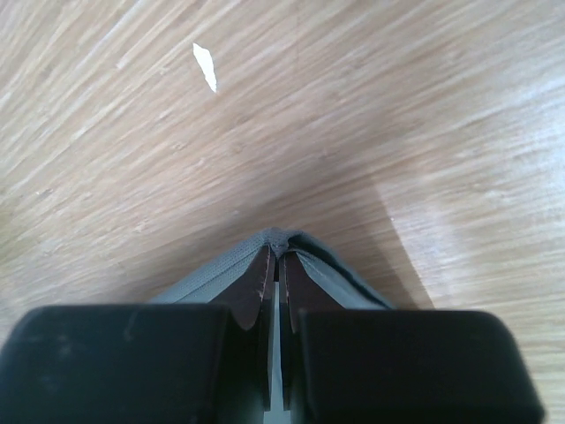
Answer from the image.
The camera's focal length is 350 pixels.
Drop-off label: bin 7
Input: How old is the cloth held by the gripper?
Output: The photo can't show how old the cloth is.
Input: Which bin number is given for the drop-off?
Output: Bin 7
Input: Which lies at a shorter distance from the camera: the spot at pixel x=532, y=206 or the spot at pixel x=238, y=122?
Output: spot at pixel x=532, y=206
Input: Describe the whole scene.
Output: Two dark gripper fingers reach in from the bottom edge and pinch a fold of blue-grey cloth. Behind it is a light brown wood-grain surface with a small white mark near the upper left. The cloth casts a soft shadow on the surface.
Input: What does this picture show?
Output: A dark two-fingered gripper is pinching a piece of blue-grey fabric above a wood-grain surface.
